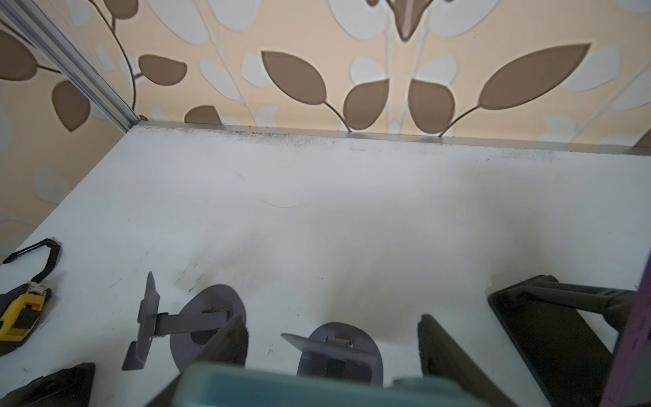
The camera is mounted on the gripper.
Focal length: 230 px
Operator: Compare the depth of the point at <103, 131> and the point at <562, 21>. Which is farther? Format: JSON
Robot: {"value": "point at <103, 131>"}
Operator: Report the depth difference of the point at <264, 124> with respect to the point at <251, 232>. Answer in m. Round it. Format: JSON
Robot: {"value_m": 0.15}
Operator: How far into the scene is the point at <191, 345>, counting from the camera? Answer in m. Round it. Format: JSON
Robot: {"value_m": 0.25}
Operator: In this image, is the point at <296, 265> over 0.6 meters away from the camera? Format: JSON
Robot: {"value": false}
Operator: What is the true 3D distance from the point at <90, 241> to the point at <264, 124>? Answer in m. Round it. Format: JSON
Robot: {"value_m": 0.33}
